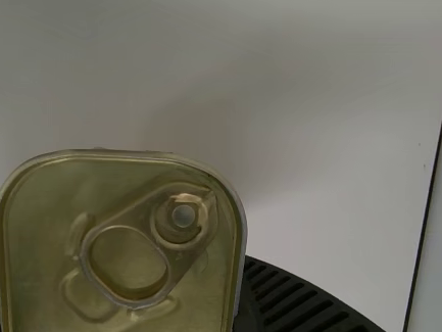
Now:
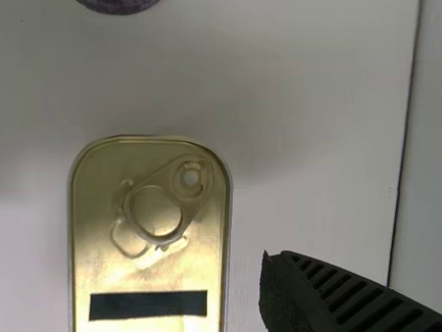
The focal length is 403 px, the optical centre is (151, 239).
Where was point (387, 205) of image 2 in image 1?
[421, 178]
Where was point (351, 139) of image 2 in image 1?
[383, 98]
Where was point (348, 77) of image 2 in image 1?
[384, 23]
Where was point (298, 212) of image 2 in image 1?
[315, 183]
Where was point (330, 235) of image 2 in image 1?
[351, 211]
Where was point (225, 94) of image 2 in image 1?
[234, 42]
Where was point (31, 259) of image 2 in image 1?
hidden
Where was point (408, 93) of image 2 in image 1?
out of view
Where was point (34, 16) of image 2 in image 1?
out of view
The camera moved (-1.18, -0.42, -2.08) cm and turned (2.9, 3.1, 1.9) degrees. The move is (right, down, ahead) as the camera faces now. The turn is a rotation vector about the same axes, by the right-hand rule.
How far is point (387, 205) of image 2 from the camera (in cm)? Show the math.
Match in image 1: (421, 178)
Lens distortion: small
Corrected for the turn = (421, 178) rotated by (-2.9, -3.1, -1.9) degrees = (387, 192)
Disparity in y = 192 - 205 = -13 px
Pixels from centre = 192 - 239 = -47 px
Depth = (focal length × move down - pixels from centre × move ahead) / disparity = (403 × (-0.42) - (-47) × (-2.08)) / (-13) = (-169.26 - 97.76) / (-13) = -267.02 / (-13) = 20.5 cm
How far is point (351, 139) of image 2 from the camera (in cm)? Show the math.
Match in image 1: (383, 98)
Lens distortion: small
Corrected for the turn = (383, 98) rotated by (-2.9, -3.1, -1.9) degrees = (347, 117)
Disparity in y = 117 - 139 = -22 px
Pixels from centre = 117 - 239 = -122 px
Depth = (focal length × move down - pixels from centre × move ahead) / disparity = (403 × (-0.42) - (-122) × (-2.08)) / (-22) = (-169.26 - 253.76) / (-22) = -423.02 / (-22) = 19.2 cm
